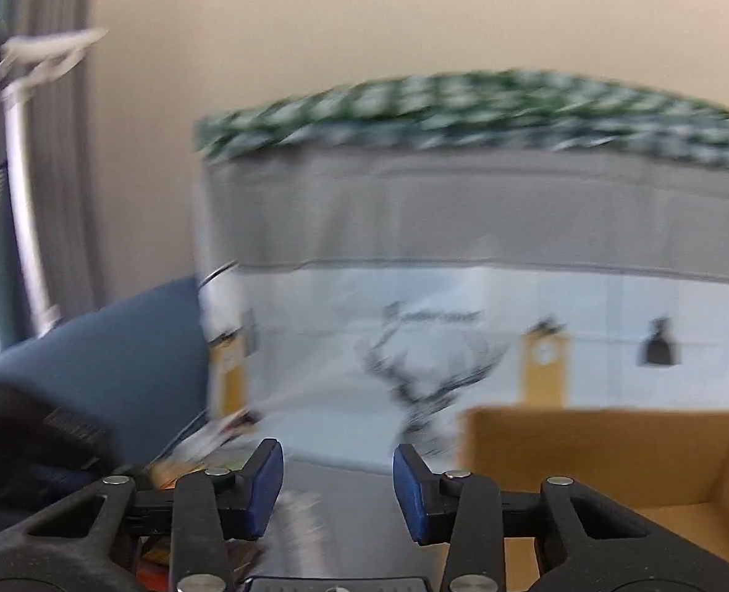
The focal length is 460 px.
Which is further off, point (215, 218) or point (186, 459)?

point (215, 218)

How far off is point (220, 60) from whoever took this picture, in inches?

31.9 inches

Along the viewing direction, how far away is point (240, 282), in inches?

25.8 inches

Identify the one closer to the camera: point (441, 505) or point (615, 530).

point (615, 530)

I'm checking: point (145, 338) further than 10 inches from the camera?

yes

